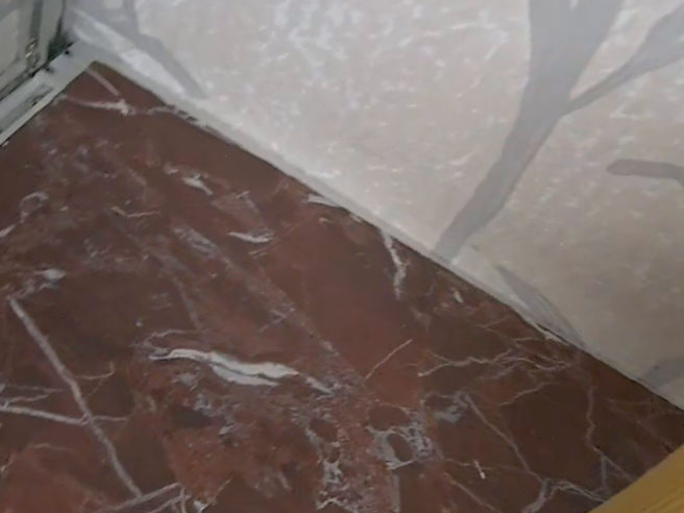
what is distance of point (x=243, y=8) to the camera It's about 55.5 cm away.
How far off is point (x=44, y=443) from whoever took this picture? The camera is 36.6 cm from point (x=44, y=443).
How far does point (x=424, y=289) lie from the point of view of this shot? I'd say 57.4 cm.
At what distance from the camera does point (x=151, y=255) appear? It's roughly 47.6 cm from the lens.
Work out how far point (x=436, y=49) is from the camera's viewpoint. Estimated at 53.3 cm.
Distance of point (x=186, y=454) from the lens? Looks like 40.0 cm.
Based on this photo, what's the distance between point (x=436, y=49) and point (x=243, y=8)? Roughly 15.3 cm in a straight line.
